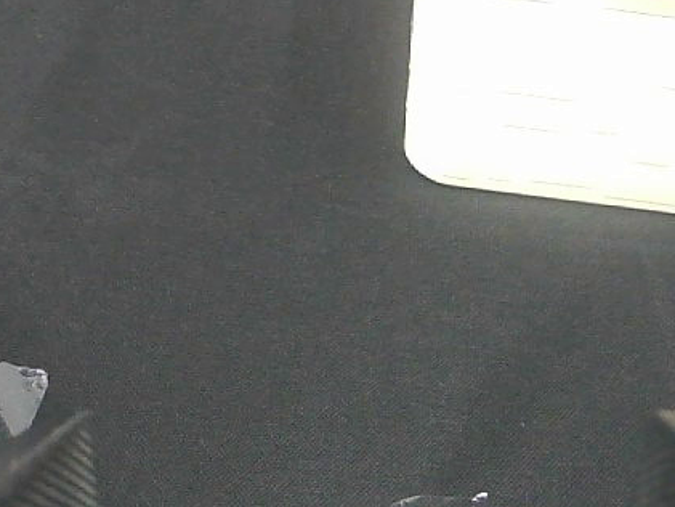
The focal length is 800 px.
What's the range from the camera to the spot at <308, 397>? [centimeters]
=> The spot at <308, 397> lies at roughly 40 centimeters from the camera.
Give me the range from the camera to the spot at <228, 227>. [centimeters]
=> The z-distance from the camera to the spot at <228, 227> is 47 centimeters.
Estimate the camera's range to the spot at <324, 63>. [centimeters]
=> The distance from the camera to the spot at <324, 63> is 57 centimeters.
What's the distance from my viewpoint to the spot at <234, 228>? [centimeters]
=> Measured from the camera, the spot at <234, 228> is 47 centimeters away.
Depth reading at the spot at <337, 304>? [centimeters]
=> Judging by eye, the spot at <337, 304> is 44 centimeters from the camera.
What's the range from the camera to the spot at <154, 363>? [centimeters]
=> The spot at <154, 363> is at a depth of 41 centimeters.
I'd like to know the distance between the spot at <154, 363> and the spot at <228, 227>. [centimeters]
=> The spot at <228, 227> lies at a distance from the spot at <154, 363> of about 10 centimeters.
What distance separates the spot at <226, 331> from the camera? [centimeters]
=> From the viewpoint of this photo, the spot at <226, 331> is 42 centimeters away.
